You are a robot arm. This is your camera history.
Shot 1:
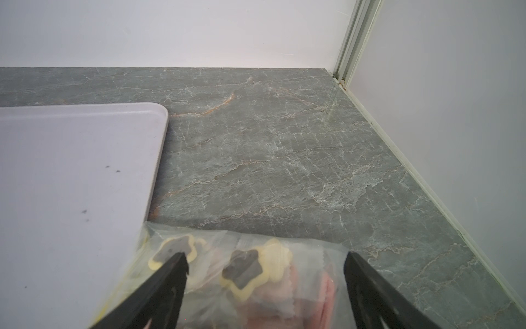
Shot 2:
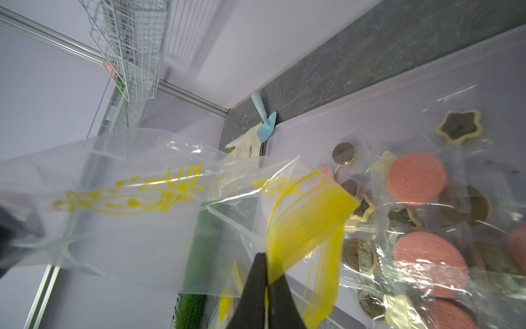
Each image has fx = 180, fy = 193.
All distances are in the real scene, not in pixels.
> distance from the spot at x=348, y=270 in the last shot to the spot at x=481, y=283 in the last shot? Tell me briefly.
Around 11.3cm, point to point.
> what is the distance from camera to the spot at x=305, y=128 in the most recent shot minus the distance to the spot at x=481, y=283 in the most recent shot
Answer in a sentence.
My estimate is 20.6cm.
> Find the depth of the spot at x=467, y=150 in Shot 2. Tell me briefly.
16.3cm.
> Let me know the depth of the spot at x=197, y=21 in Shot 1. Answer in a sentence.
It's roughly 33.4cm from the lens.
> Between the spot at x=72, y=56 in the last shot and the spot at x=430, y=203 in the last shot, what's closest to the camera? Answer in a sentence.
The spot at x=430, y=203 in the last shot is nearer.
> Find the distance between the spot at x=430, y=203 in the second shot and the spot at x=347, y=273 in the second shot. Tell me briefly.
Just about 11.6cm.
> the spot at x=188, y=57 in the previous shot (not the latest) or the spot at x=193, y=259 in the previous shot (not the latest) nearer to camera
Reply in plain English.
The spot at x=193, y=259 in the previous shot (not the latest), I think.
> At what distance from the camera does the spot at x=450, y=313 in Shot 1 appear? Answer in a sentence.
I'd estimate 14.5cm.
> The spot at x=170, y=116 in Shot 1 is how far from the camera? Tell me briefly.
Somewhere near 27.1cm.
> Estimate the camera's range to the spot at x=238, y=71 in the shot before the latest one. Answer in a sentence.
It's 38.5cm away.
